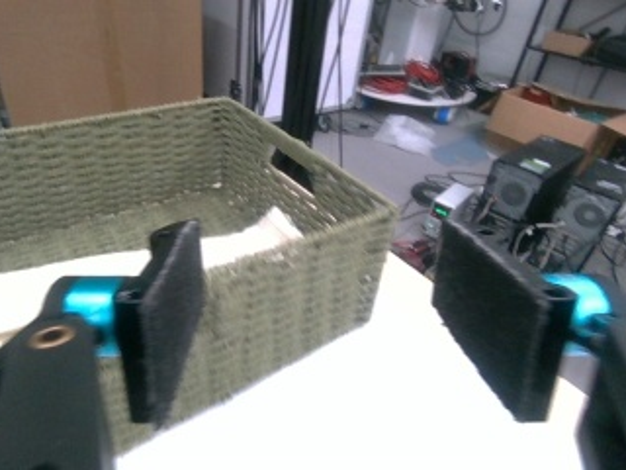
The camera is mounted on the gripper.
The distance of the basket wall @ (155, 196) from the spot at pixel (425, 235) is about 1.4 m.
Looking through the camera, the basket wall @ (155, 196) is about 0.5 m away.
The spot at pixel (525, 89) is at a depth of 2.5 m.
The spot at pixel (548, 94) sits 2.5 m from the camera.
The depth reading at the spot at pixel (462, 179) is 2.2 m.
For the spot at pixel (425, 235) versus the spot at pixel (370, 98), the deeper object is the spot at pixel (370, 98).
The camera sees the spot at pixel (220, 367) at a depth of 0.3 m.
